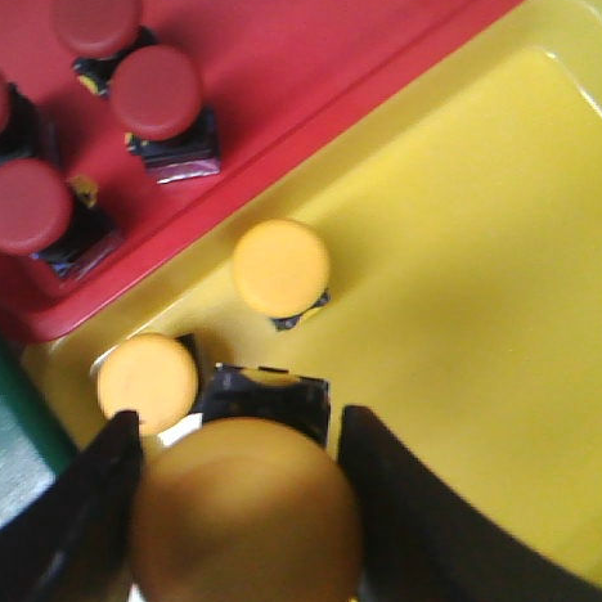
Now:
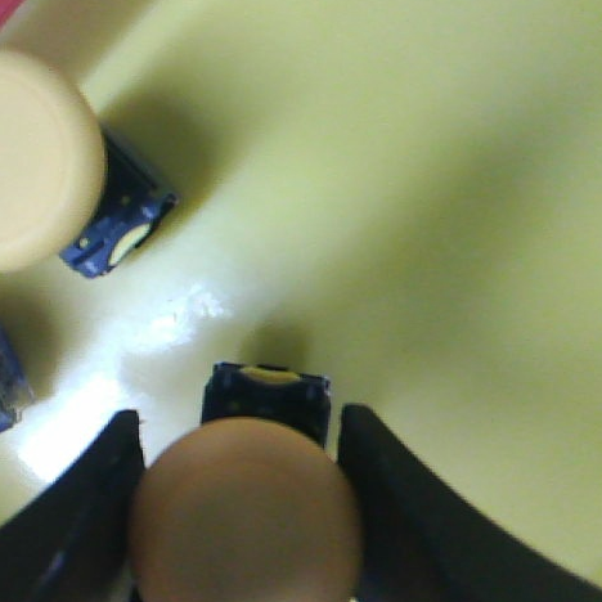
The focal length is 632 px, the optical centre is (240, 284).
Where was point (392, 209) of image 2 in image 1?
[459, 319]
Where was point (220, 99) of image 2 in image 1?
[363, 240]
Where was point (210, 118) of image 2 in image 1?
[355, 250]
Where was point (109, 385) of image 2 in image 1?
hidden
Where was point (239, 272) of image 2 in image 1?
[360, 343]
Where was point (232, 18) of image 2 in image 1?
[376, 195]
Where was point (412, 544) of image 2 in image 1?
on the gripper
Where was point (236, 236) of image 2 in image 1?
[361, 320]
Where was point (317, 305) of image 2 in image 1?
[406, 371]
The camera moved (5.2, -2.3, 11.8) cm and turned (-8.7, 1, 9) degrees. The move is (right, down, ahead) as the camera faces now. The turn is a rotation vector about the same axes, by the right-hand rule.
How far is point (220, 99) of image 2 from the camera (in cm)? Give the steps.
Same point in image 1: (363, 240)
Lens distortion: small
Without the rotation = (363, 240) rotated by (8.7, -1, -9) degrees = (338, 124)
Parallax in x = 338 − 220 = 118 px
Pixels from centre = 338 − 240 = 98 px
Depth = (focal length × move right − pixels from centre × move ahead) / parallax = (632 × 5.2 − 98 × 11.8) / 118 = (3286.4 − 1156.4) / 118 = 2130 / 118 = 18.1 cm
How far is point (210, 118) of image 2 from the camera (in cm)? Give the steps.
Same point in image 1: (355, 250)
Lens distortion: small
Without the rotation = (355, 250) rotated by (8.7, -1, -9) degrees = (332, 136)
Parallax in x = 332 − 210 = 122 px
Pixels from centre = 332 − 240 = 92 px
Depth = (focal length × move right − pixels from centre × move ahead) / parallax = (632 × 5.2 − 92 × 11.8) / 122 = (3286.4 − 1085.6) / 122 = 2200.8 / 122 = 18.0 cm
